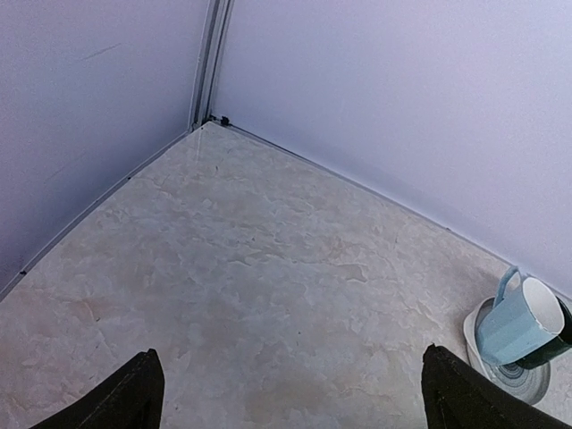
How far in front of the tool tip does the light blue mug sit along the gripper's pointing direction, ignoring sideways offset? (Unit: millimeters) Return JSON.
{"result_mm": 126}
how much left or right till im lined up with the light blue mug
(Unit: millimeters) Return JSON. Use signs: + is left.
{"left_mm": -265}
